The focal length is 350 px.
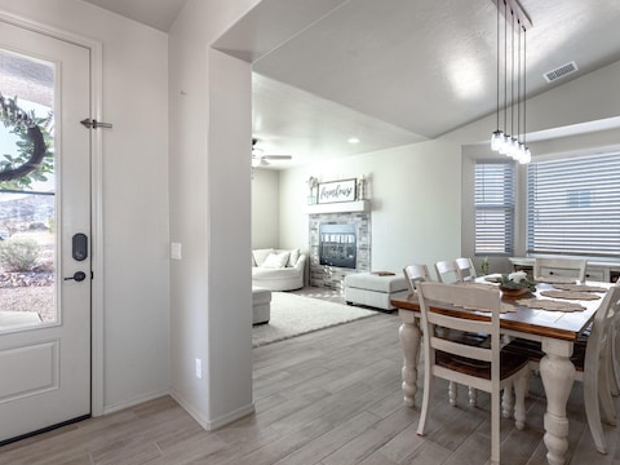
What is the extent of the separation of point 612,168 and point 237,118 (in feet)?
16.1

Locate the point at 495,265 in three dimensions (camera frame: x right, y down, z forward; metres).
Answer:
(2.76, 0.50, 5.12)

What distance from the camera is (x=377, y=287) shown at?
5282mm

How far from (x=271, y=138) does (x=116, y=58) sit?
10.6 feet

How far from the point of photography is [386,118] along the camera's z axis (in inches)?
177

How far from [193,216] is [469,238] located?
423 cm

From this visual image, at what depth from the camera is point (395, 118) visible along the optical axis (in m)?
4.53

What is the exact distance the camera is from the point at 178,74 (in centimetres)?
252

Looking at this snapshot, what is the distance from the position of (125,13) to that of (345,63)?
71.9 inches

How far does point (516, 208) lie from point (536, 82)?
181cm

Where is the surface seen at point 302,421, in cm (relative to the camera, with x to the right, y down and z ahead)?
(-5, 126, 225)

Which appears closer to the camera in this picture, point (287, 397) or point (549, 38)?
point (287, 397)

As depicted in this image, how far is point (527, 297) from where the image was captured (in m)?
2.58

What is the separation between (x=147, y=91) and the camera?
8.41 ft

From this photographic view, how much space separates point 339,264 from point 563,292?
4.66 m

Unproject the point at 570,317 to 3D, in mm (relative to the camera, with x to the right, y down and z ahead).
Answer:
(1525, 497, 2004)

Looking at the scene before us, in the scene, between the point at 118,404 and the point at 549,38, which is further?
the point at 549,38

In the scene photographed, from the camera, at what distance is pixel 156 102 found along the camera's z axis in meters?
2.60

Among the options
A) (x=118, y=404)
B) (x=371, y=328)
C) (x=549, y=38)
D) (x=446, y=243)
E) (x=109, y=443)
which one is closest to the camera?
(x=109, y=443)

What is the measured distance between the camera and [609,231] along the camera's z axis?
14.8 feet

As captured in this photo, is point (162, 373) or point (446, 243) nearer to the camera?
point (162, 373)

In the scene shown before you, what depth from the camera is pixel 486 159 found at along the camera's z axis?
5.19 m

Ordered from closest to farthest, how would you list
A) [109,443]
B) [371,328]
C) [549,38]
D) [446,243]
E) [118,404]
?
[109,443] → [118,404] → [549,38] → [371,328] → [446,243]
